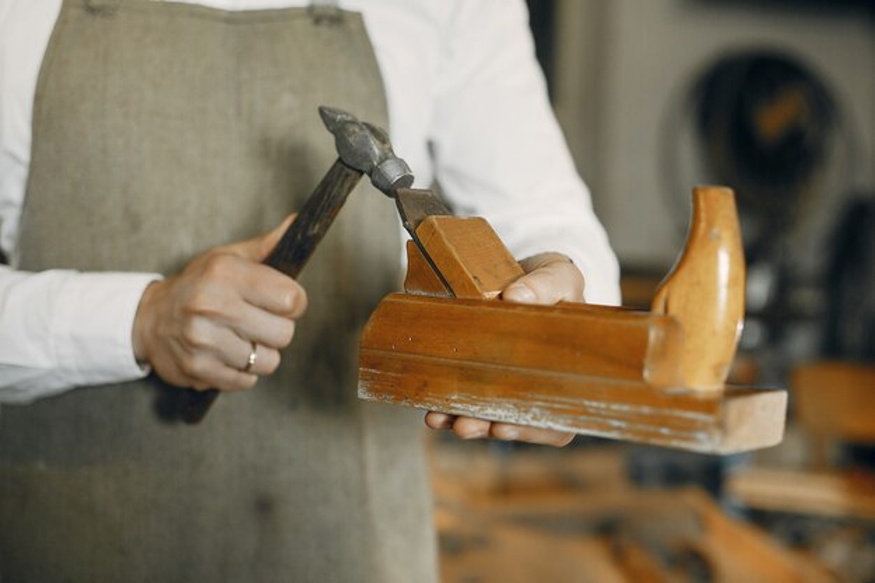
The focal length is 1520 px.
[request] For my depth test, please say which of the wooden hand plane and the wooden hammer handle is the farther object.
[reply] The wooden hammer handle
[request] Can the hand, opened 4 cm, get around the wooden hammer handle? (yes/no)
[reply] Yes
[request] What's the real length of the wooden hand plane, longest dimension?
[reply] Roughly 23.9 cm
